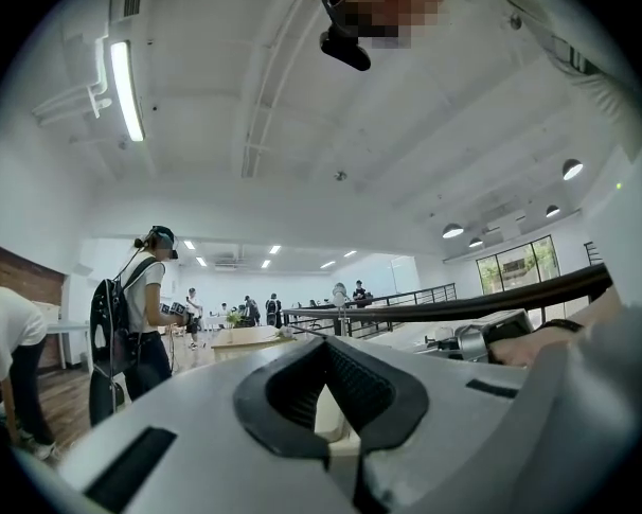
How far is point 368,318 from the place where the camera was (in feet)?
3.095

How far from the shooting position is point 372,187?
3912 mm

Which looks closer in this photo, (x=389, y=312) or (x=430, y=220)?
(x=389, y=312)

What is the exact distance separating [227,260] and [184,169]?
4354 millimetres

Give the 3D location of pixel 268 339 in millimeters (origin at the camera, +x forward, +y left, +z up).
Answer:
(1485, 536, -844)

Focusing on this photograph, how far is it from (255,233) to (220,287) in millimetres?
4542

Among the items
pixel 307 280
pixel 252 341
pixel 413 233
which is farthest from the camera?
pixel 307 280

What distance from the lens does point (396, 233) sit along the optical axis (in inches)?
183.41

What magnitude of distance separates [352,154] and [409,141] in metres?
1.197

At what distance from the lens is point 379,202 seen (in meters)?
4.471

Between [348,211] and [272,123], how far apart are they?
2503mm

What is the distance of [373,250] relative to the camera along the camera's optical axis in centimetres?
414.2

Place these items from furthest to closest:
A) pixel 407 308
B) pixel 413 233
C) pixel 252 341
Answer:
pixel 413 233
pixel 252 341
pixel 407 308

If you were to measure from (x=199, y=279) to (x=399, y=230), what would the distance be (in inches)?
300.21

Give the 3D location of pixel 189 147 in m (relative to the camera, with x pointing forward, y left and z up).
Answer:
(1.926, 2.191, 1.835)

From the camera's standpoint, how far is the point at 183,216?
2.167 metres

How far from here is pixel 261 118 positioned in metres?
1.859

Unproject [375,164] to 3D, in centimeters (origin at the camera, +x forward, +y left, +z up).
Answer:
(319.2, -120.6, 205.2)

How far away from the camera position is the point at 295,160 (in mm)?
2877

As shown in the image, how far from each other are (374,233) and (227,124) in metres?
3.951

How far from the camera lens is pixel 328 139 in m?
2.505

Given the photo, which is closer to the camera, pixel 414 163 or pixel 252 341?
pixel 252 341

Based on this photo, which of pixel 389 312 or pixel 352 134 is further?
pixel 352 134
